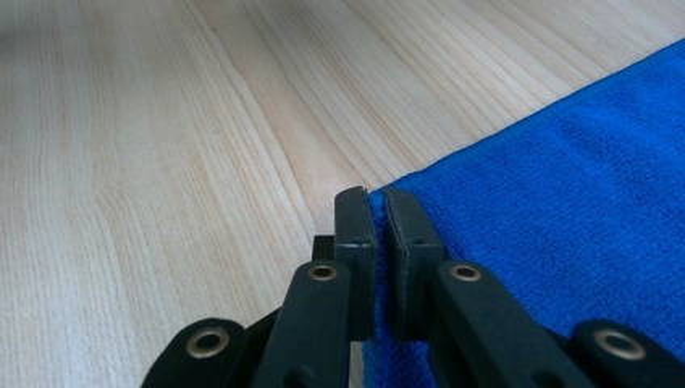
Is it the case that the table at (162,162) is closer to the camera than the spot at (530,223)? no
